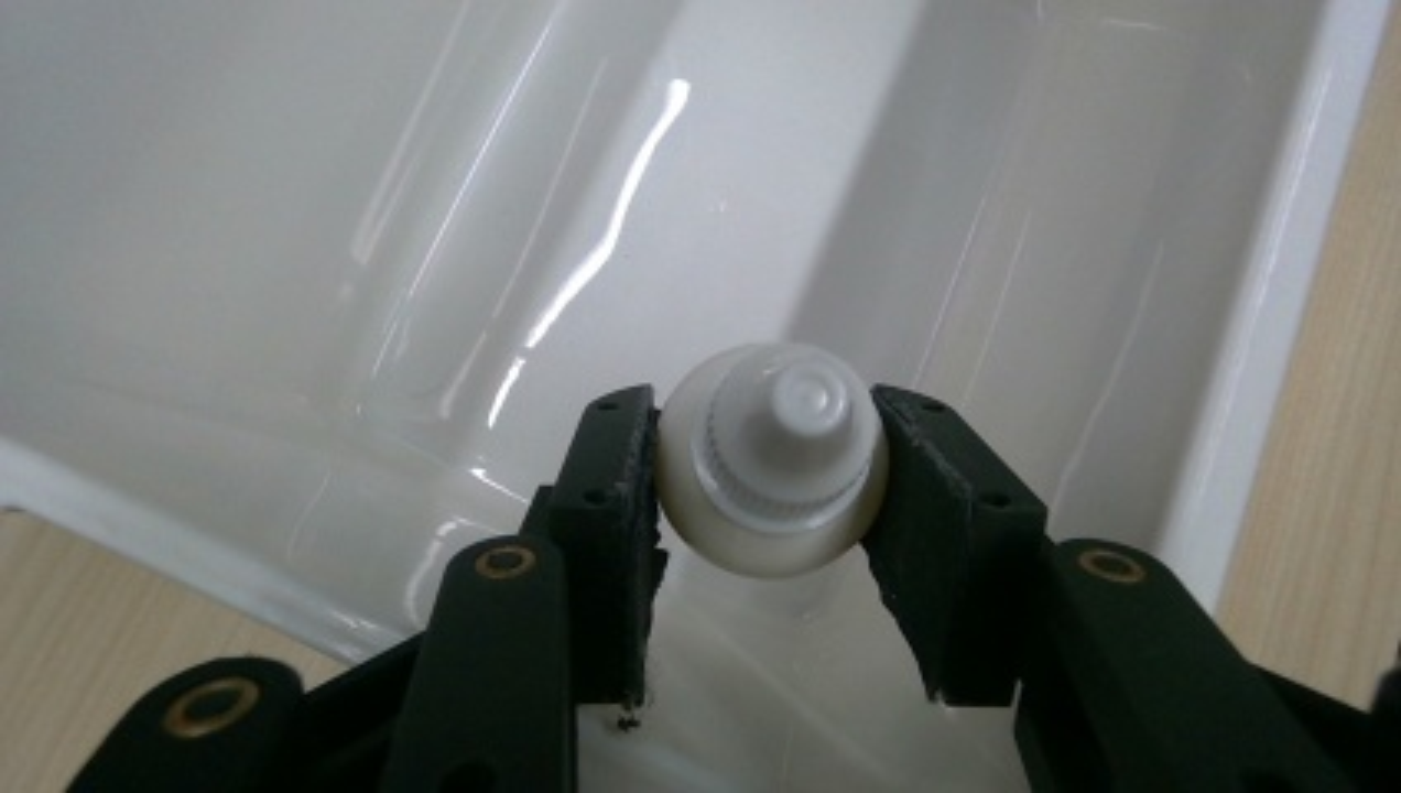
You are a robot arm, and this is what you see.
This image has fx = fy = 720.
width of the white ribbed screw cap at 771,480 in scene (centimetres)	2
